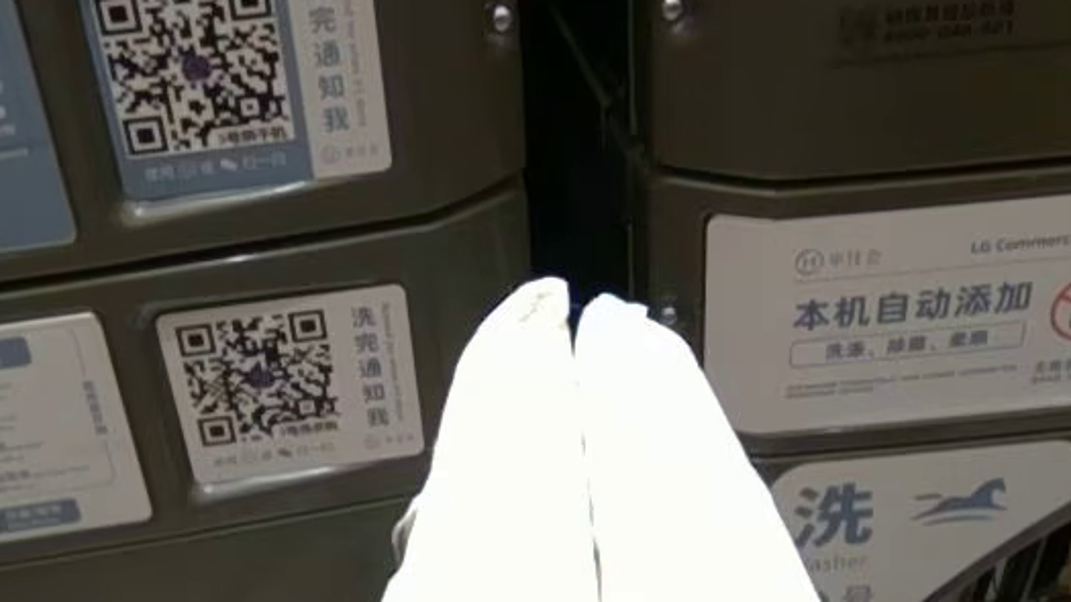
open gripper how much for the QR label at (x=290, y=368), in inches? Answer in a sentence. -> The real width of the QR label at (x=290, y=368) is roughly 3.9 inches.
